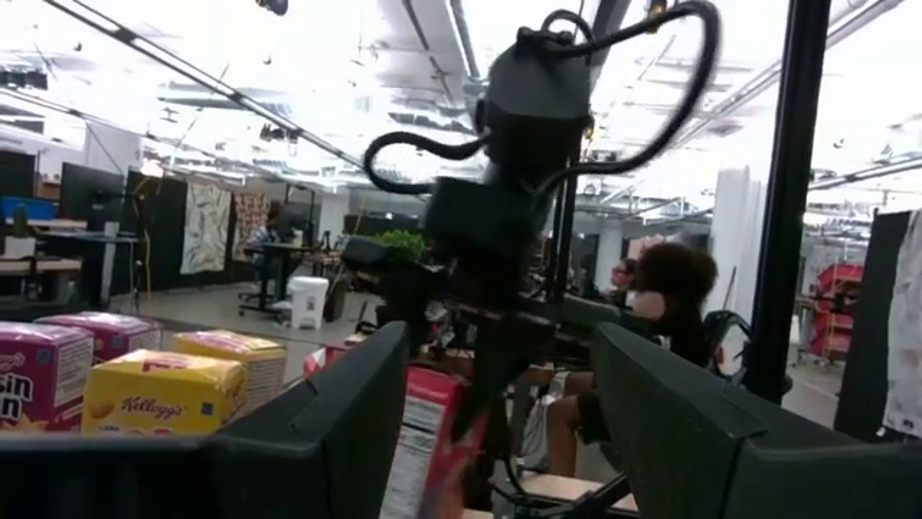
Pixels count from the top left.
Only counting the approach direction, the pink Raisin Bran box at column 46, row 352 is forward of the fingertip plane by 15.4 centimeters.
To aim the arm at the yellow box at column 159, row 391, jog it 17.8 centimeters left and 9.7 centimeters down.
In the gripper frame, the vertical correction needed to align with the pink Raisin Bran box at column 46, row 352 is 9.5 centimeters down.
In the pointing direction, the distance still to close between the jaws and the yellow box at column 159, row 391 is 11.8 centimeters.
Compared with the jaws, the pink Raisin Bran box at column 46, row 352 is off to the left.
